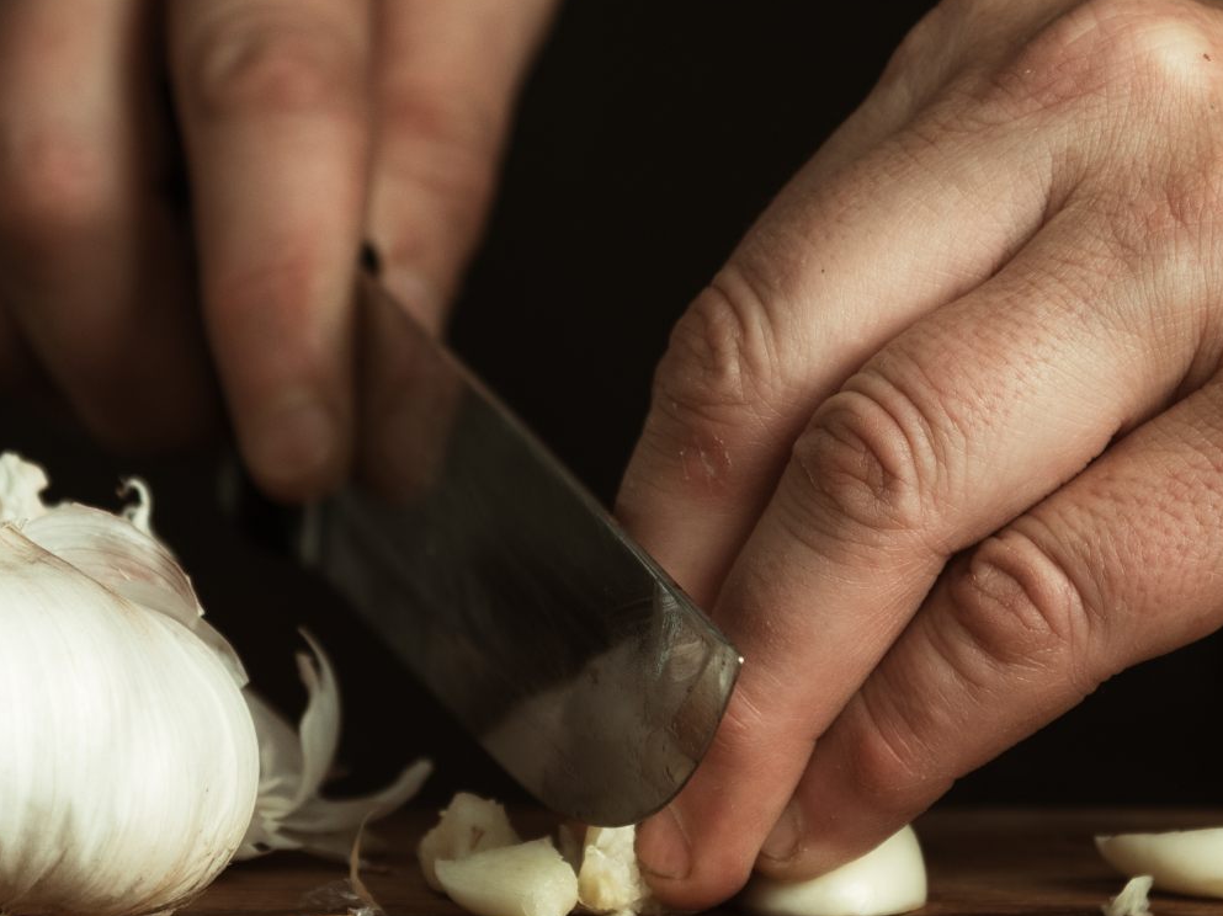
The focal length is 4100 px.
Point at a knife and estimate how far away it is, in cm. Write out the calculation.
Location: (515, 587)
Edges: (359, 289), (671, 794)
Apparent size = √((671 − 359)² + (794 − 289)²) = 594 px
Actual size ≈ 6.6 cm
Distance from the camera = focal length × actual size ÷ apparent size = 4100 × 6.6 ÷ 594 = 45.6 cm
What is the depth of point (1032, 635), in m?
0.413
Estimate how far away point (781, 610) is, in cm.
41.3
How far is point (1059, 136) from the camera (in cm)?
42.1
